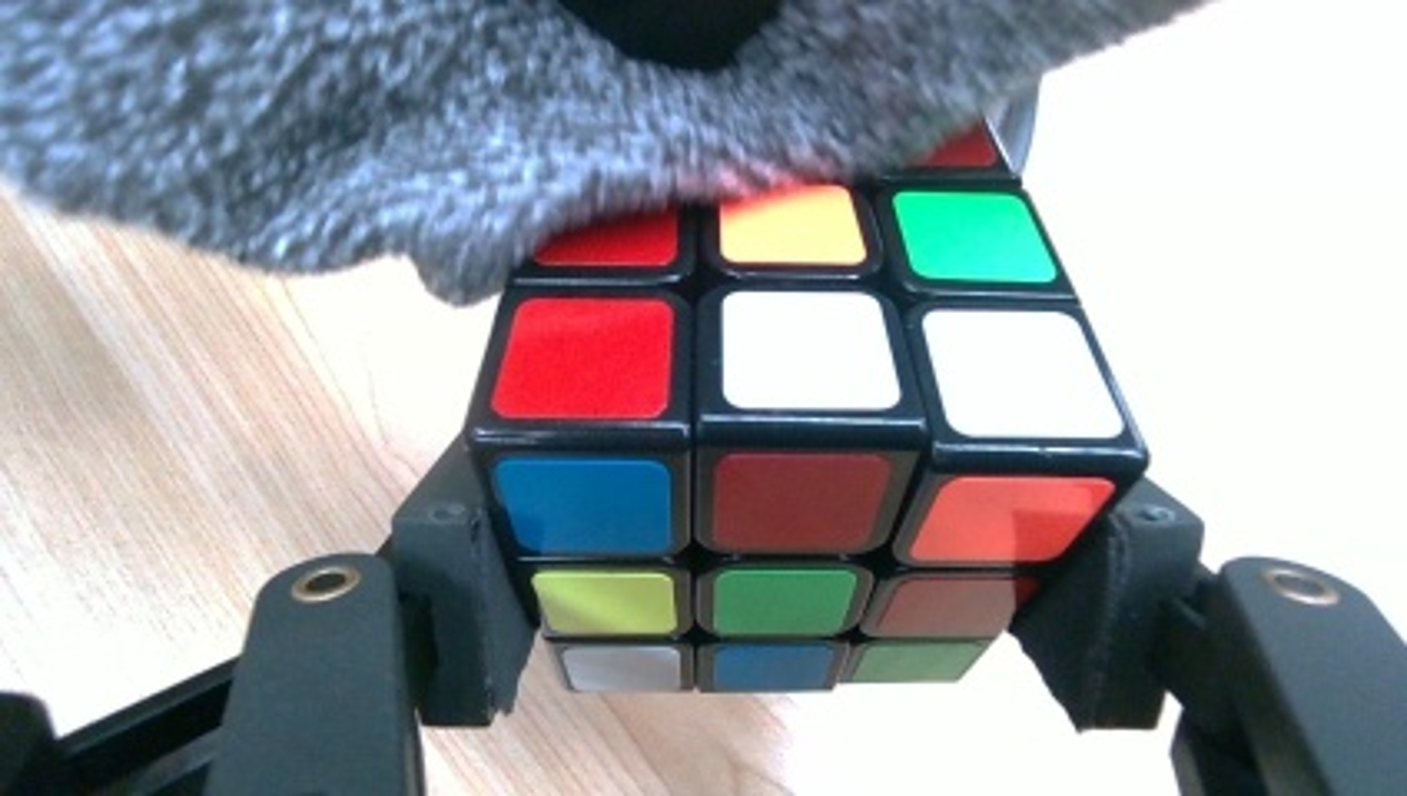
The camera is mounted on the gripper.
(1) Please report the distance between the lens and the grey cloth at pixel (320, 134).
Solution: Its depth is about 71 mm.
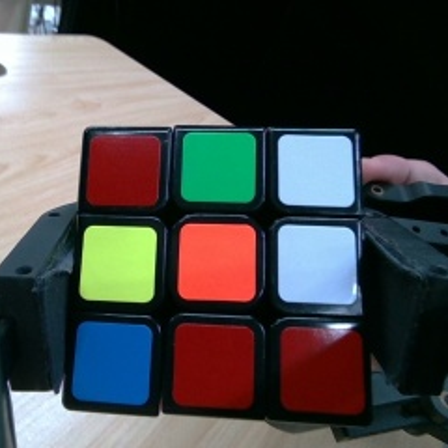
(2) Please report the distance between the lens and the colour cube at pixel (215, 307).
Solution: Its depth is about 85 mm.
